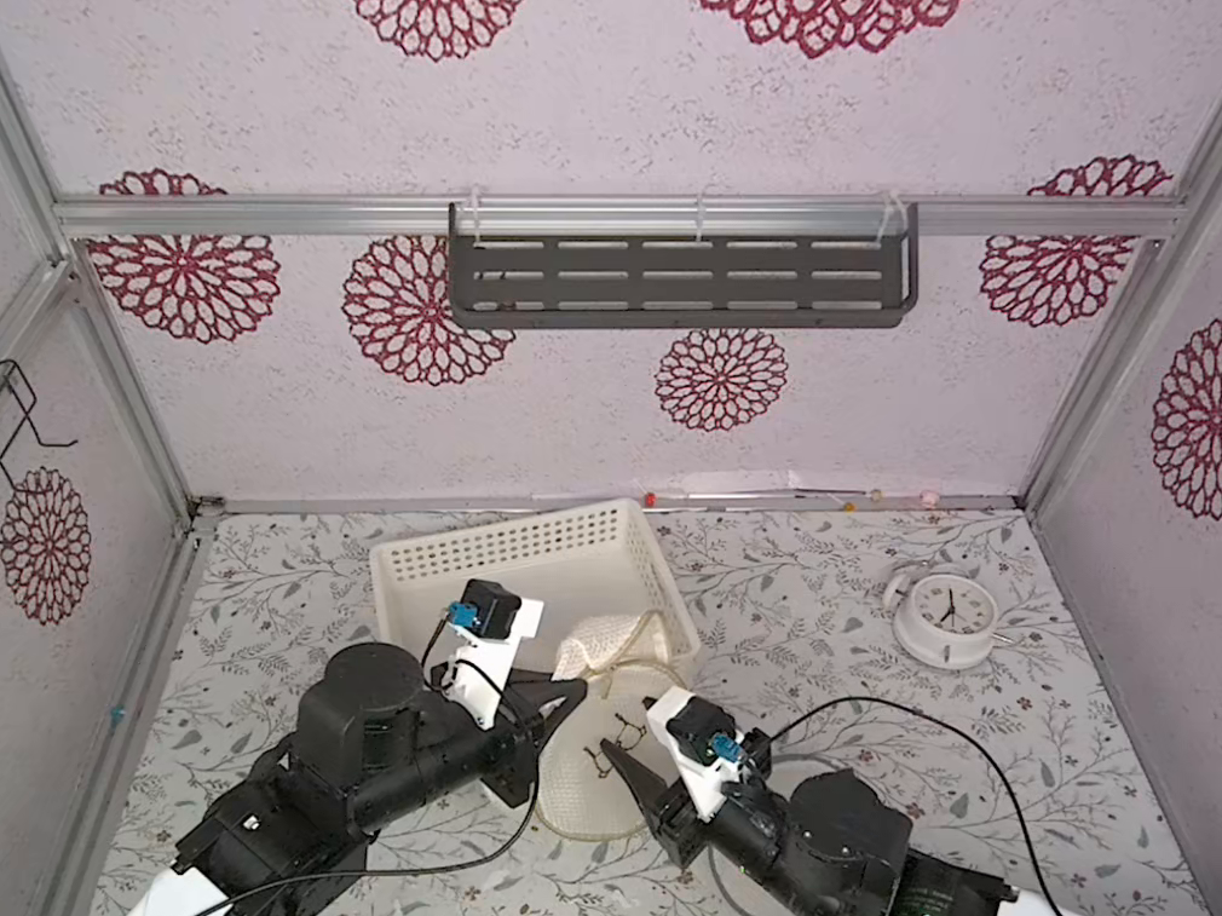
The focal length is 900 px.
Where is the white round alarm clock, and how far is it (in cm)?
(944, 621), 105.9 cm
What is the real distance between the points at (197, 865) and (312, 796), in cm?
7.3
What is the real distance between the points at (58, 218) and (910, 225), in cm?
87.7
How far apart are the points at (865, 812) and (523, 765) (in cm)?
21.3
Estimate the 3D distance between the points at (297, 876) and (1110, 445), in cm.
109.4
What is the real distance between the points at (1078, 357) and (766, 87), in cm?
54.1
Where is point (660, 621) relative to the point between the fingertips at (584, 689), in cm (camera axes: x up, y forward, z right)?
4.9, 5.1, 6.2
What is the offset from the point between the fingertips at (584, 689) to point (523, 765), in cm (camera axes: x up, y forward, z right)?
-4.0, -9.1, -4.2
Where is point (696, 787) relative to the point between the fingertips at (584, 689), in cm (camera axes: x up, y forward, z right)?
-5.5, -8.6, 7.2
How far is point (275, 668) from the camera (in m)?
1.067
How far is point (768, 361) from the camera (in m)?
1.136
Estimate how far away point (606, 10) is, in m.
0.821
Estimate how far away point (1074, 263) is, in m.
1.033
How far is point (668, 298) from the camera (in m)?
0.947
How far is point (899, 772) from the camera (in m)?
0.983
